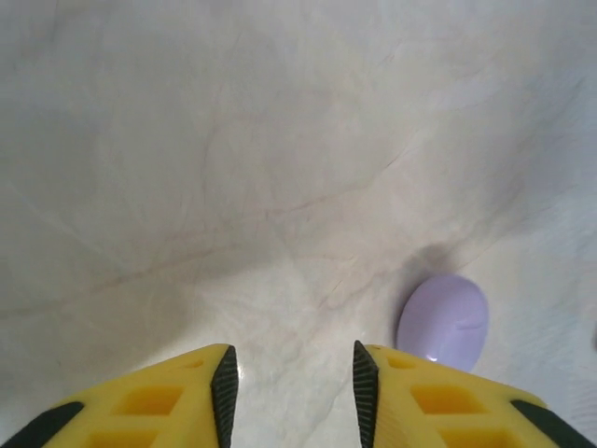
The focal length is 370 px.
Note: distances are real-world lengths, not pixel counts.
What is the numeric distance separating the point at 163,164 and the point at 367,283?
88 millimetres

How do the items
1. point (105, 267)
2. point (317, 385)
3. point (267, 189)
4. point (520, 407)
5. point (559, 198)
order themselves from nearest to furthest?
1. point (520, 407)
2. point (105, 267)
3. point (267, 189)
4. point (317, 385)
5. point (559, 198)

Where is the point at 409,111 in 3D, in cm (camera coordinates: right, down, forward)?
(4.5, -4.4, 14.3)

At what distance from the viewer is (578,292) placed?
292 mm

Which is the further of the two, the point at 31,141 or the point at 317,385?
the point at 317,385

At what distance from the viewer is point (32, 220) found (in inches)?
3.06

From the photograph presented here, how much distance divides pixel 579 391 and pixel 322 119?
0.378 meters

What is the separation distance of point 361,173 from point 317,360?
0.070m

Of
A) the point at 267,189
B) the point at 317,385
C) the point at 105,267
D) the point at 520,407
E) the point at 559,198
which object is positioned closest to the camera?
the point at 520,407

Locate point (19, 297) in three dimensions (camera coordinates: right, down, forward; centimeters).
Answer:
(-5.9, 1.6, 7.8)

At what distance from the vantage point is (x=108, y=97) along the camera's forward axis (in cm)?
8.3

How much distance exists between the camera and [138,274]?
92mm

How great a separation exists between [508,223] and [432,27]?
119 mm

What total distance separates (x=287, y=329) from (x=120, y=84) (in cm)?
8.7

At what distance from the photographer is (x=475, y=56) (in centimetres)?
16.3

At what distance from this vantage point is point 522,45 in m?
0.186

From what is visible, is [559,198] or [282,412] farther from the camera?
[559,198]

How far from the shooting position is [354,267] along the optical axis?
0.137 metres

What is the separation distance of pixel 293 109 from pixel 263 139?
0.047 ft

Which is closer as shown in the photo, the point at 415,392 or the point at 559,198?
the point at 415,392

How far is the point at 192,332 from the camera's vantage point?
0.338ft

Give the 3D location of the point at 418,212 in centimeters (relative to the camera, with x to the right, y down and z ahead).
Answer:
(5.3, -0.5, 15.5)

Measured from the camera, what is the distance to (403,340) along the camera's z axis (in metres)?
0.152
